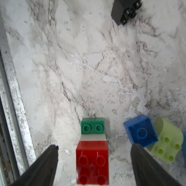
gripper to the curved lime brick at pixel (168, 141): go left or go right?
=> To bring the tool in line with the curved lime brick at pixel (168, 141), nudge it right.
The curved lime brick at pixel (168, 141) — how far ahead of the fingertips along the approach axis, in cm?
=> Along where the gripper points, the separation between its tips and the curved lime brick at pixel (168, 141) is 3.3cm.
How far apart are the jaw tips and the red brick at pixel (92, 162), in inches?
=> The red brick at pixel (92, 162) sits 0.5in from the gripper's fingertips.
